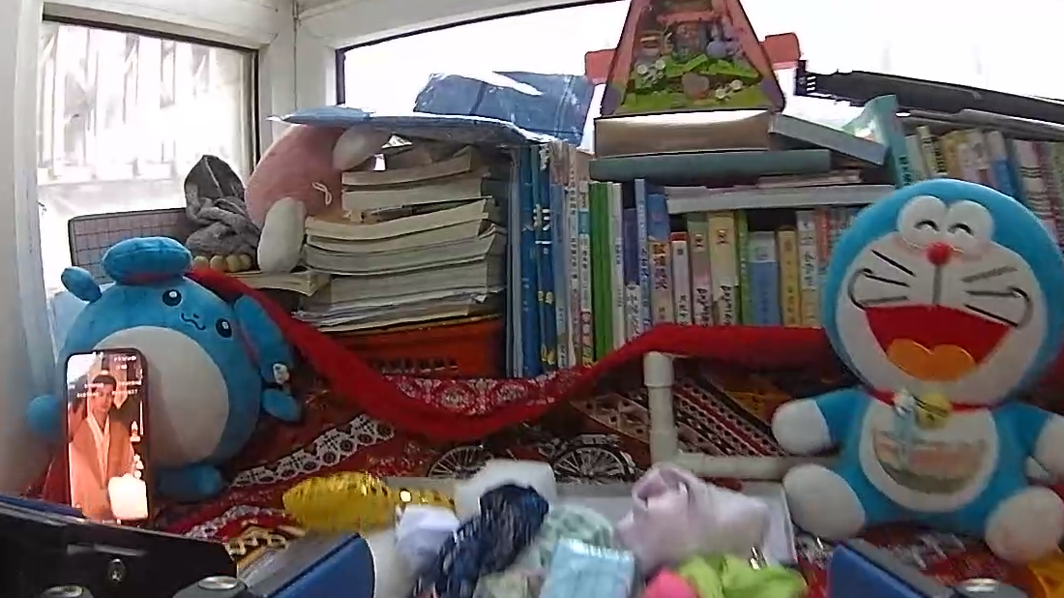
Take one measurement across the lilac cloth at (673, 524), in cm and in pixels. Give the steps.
Real span ≈ 6.6 cm
Edges: (629, 509), (751, 551)
Span in the image = sqrt((751 - 629)^2 + (551 - 509)^2) = 129 px
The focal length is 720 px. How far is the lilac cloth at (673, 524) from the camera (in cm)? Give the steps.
Depth = focal length * real span / span in the image = 720 * 6.6 / 129 = 36.8 cm
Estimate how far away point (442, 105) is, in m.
0.82
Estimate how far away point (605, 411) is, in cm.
65.4
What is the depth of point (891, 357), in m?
0.44
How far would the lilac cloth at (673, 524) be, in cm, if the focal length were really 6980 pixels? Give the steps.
Depth = focal length * real span / span in the image = 6980 * 6.6 / 129 = 357.1 cm
